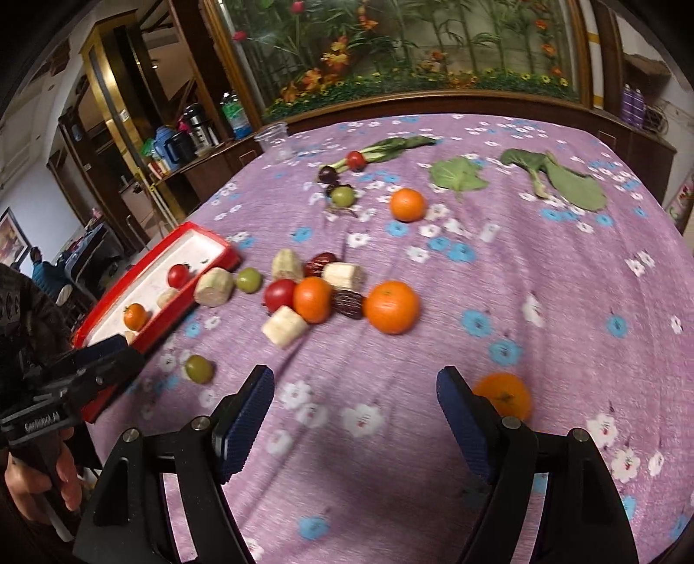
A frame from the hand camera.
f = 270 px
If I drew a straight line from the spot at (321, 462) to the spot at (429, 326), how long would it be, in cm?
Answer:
11.3 cm
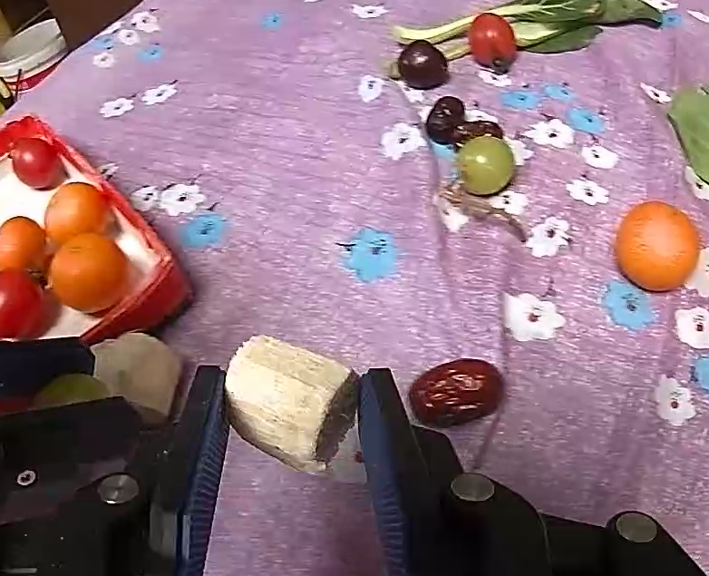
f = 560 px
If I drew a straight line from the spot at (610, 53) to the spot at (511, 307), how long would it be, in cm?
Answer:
21.4 cm
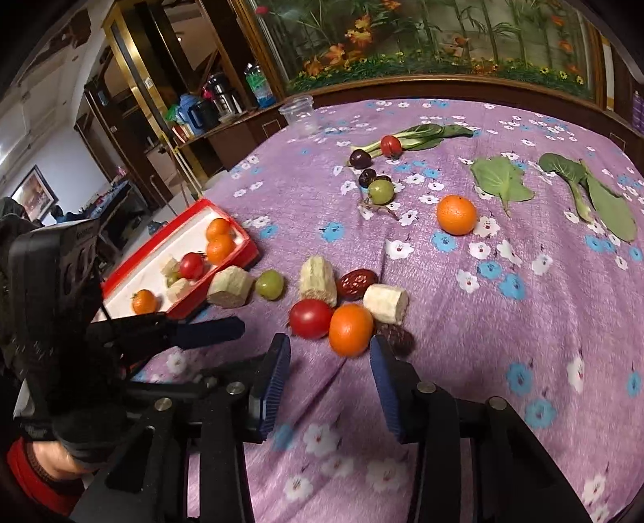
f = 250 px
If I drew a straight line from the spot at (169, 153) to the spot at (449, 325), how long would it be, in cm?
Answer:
242.0 cm
